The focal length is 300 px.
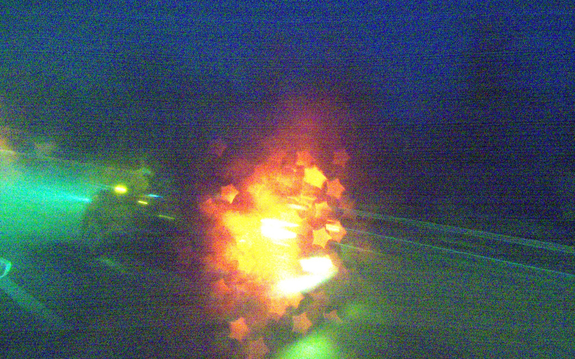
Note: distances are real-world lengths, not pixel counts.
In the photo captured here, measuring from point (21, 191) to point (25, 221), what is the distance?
245 inches

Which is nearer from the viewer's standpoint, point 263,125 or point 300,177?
point 300,177

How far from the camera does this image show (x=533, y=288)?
22.3 feet

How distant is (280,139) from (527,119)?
4640cm

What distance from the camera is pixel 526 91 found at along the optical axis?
1.34 metres

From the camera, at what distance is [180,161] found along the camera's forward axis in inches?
1913

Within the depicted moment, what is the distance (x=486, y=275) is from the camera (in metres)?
7.40

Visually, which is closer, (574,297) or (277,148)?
(574,297)

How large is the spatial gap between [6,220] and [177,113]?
6260 centimetres

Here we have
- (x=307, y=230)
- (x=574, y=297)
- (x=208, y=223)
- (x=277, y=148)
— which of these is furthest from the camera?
(x=277, y=148)

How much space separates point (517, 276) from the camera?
7776 mm

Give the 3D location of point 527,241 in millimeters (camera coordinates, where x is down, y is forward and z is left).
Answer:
(2333, 13334, -10789)

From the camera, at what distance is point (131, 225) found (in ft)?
13.9

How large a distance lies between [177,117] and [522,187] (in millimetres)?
60834

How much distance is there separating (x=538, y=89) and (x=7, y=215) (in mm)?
9358

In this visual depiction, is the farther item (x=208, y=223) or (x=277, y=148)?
(x=277, y=148)

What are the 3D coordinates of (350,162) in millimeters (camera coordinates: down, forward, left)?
(-3232, 39750, -8320)

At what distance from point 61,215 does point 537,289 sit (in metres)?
11.5

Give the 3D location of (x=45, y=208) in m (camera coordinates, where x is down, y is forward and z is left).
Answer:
(0.56, 8.08, 6.65)

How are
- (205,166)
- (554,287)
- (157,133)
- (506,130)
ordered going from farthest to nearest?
(157,133), (205,166), (554,287), (506,130)

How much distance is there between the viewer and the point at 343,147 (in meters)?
35.5

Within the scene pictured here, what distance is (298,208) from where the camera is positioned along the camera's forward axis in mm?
2926

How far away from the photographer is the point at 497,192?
85.0ft
